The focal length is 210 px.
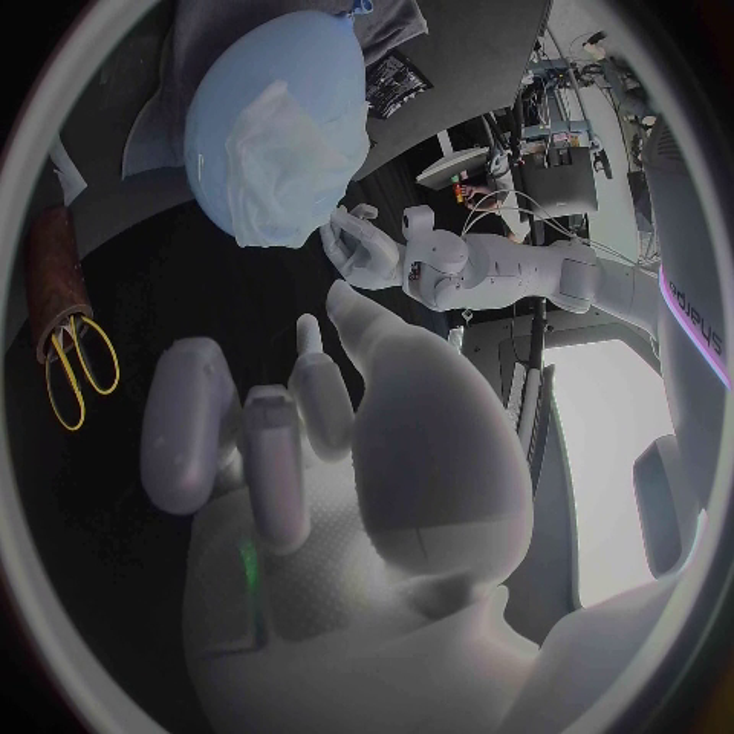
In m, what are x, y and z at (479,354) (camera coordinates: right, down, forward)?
(1.530, -0.131, 2.396)

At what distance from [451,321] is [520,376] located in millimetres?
2529

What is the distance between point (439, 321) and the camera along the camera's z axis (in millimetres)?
2363

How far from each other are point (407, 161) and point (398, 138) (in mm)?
2334

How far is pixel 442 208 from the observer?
2.197m

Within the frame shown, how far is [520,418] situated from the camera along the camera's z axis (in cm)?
48.4

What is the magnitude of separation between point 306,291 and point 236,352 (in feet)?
1.146

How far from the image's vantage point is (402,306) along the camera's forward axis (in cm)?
156.6

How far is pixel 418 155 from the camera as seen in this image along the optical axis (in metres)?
2.028

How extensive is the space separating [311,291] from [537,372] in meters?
0.846

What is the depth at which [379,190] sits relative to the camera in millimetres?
1439

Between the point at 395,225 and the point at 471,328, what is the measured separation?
1861mm

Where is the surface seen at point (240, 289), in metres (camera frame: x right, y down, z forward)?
(-0.370, -0.190, 0.553)

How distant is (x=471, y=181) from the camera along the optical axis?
5.234 ft

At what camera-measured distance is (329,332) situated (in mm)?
870

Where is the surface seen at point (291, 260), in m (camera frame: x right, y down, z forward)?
(-0.266, -0.325, 0.721)

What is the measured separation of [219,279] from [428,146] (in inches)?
108.25

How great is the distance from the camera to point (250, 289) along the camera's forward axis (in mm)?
581
